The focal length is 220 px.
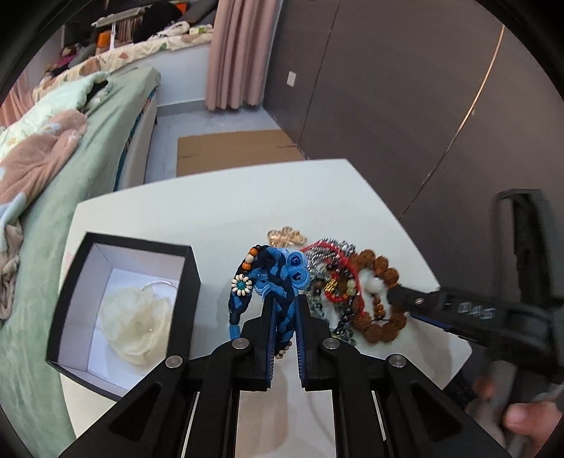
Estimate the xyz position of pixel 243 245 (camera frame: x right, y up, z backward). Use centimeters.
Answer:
(-4.1, 0.0, -21.6)

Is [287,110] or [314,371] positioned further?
[287,110]

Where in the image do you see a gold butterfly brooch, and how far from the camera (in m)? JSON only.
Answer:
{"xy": [287, 237], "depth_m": 0.227}

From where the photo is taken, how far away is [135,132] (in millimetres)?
624

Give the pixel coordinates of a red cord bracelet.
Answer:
(338, 278)

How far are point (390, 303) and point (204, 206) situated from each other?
0.22 metres

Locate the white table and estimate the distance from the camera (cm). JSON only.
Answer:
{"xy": [212, 211], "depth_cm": 23.3}

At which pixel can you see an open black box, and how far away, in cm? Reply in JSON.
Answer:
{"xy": [123, 310], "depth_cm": 13.5}

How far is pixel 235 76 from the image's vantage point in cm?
109.5

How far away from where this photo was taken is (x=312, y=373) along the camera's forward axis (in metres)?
0.06

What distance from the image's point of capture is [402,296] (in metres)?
0.15

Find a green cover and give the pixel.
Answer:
(73, 161)

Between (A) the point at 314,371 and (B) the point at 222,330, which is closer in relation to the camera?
(A) the point at 314,371

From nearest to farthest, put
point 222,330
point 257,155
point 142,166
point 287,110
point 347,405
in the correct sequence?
point 347,405
point 222,330
point 142,166
point 257,155
point 287,110

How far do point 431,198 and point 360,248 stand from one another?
0.46 metres

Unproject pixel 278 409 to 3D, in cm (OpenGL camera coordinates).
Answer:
(-0.4, -12.8, -13.3)

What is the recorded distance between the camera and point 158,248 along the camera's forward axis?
0.14 meters

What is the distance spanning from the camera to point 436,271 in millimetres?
539

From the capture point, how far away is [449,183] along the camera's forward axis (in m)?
0.45

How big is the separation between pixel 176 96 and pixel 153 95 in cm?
32.0

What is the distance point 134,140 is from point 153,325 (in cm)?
78.8

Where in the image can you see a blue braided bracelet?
[271,278]

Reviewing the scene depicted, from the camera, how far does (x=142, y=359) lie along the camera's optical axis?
123 millimetres
